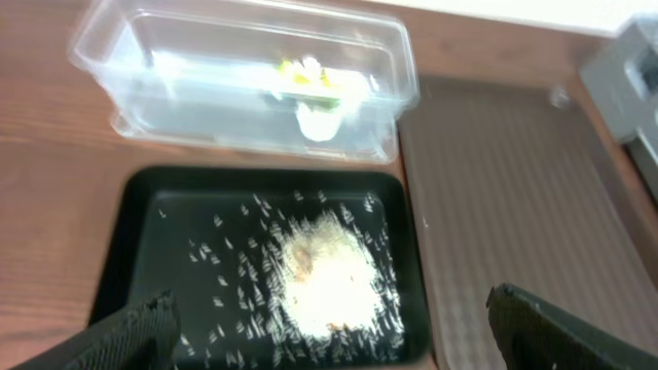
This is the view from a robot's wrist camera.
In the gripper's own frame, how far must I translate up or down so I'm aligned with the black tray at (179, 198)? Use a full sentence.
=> In the end effector's frame, the vertical correction needed to align with the black tray at (179, 198) is 90 millimeters down.
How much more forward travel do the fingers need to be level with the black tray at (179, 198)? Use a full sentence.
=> The forward distance from the fingertips along the approach axis to the black tray at (179, 198) is 230 millimeters.
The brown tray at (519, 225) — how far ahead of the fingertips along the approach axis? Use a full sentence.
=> Counting only the direction the gripper points, the brown tray at (519, 225) is ahead of the jaw tips by 261 millimeters.
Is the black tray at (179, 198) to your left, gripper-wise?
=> yes
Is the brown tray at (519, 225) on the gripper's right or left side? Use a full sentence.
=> In this image, the brown tray at (519, 225) sits on the gripper's right.
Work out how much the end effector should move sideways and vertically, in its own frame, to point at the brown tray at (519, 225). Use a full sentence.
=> The sideways and vertical offset from the gripper's axis to the brown tray at (519, 225) is 222 millimeters right and 142 millimeters down.
